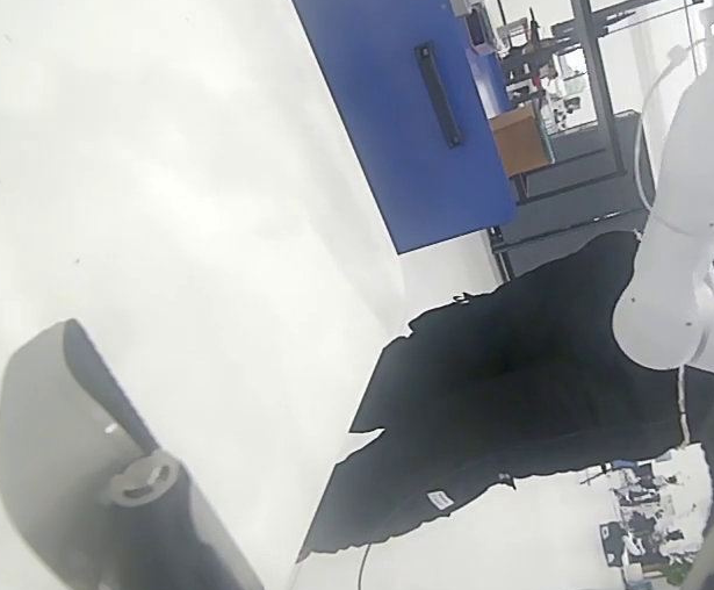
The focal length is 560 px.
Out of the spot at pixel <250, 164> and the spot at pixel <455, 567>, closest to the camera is the spot at pixel <250, 164>.
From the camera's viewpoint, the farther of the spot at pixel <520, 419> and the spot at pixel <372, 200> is the spot at pixel <520, 419>.
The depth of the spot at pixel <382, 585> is 185.2 centimeters.
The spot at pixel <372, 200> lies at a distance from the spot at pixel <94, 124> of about 40.2 centimeters.
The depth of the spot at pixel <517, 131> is 87.0 centimeters.
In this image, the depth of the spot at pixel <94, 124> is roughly 33.1 centimeters.
